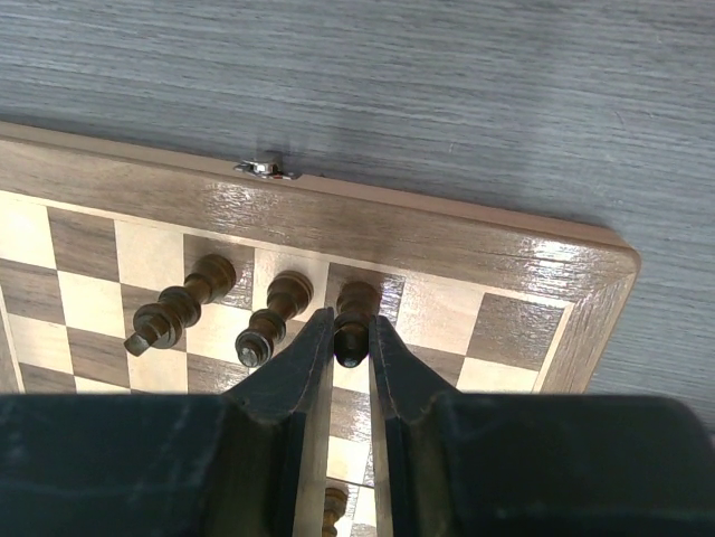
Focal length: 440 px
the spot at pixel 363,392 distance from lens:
19.5 cm
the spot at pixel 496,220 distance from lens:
16.2 cm
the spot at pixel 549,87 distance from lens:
15.8 cm
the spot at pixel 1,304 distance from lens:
20.7 cm
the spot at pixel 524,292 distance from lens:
16.5 cm
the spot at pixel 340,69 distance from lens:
16.6 cm
